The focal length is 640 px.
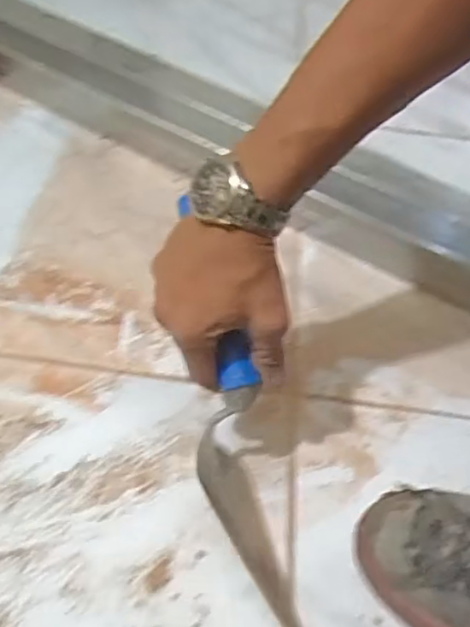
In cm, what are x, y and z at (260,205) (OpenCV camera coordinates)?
(1.5, -6.6, 39.7)

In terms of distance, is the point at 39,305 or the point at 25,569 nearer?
the point at 25,569

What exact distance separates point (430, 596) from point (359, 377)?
201 millimetres

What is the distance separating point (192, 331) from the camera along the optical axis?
1.374 feet

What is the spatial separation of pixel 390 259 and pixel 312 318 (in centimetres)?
11.0

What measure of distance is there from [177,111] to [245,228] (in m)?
0.352

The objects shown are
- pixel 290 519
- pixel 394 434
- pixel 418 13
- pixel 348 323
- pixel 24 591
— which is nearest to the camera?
pixel 418 13

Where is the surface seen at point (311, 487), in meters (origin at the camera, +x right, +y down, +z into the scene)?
(0.061, 0.139, 0.509)

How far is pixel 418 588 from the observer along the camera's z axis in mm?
437

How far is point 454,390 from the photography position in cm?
58.6

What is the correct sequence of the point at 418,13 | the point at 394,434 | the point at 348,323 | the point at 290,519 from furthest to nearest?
the point at 348,323, the point at 394,434, the point at 290,519, the point at 418,13

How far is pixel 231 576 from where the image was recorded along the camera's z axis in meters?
0.457

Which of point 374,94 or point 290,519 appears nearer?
point 374,94

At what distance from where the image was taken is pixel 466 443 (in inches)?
21.76

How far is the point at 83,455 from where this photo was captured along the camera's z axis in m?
0.499

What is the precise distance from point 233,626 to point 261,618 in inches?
0.82

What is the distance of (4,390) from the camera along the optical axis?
1.725 ft

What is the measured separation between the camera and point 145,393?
1.770 ft

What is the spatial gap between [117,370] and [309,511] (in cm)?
20.0

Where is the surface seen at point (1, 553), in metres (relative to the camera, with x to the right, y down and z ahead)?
(-0.169, 0.173, 0.445)

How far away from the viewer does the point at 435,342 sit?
24.25 inches

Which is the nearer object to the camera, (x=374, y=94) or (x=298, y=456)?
(x=374, y=94)

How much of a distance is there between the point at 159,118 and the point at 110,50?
0.138m
